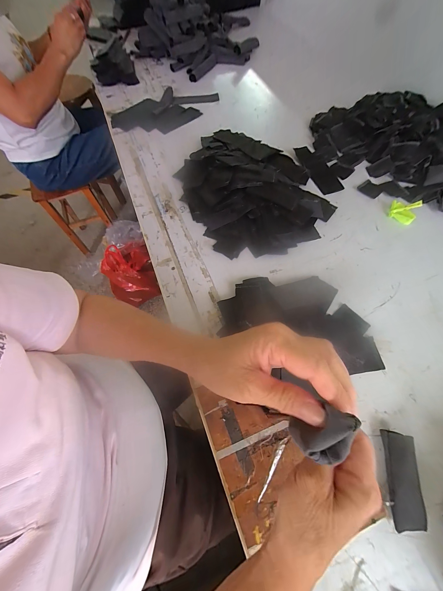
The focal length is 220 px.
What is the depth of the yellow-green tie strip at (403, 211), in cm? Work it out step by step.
Edge pixels: (389, 206), (421, 206)
Actual size ≈ 7.0 cm
Size in pixels = 421 − 389 = 32 px
Depth = focal length × actual size / size in pixels = 220 × 7.0 / 32 = 48.1 cm
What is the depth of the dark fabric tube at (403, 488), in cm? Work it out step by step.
Edge pixels: (393, 431), (411, 532)
Actual size ≈ 13.1 cm
Size in pixels = √((411 − 393)² + (532 − 431)²) = 103 px
Depth = focal length × actual size / size in pixels = 220 × 13.1 / 103 = 28.0 cm
